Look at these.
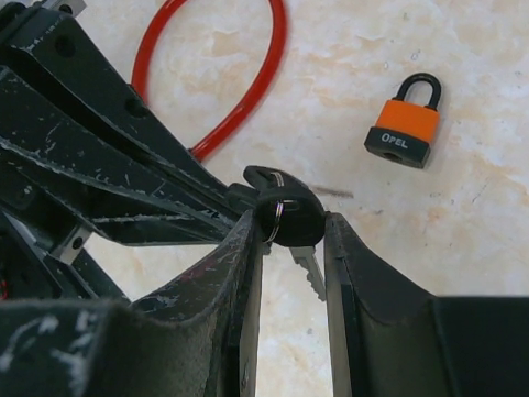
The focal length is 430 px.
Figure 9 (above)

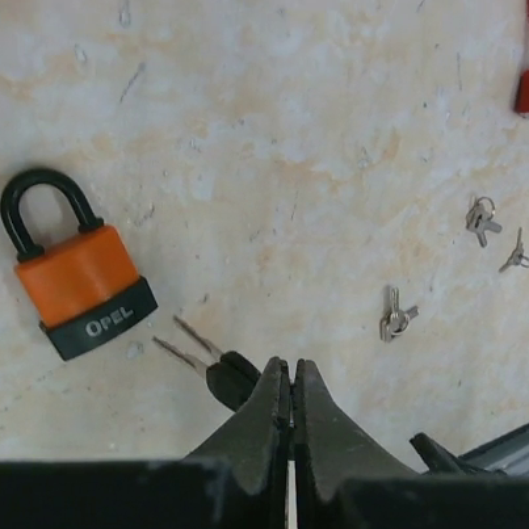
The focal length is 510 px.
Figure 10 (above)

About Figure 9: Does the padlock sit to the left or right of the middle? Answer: right
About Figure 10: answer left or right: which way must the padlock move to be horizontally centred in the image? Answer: right
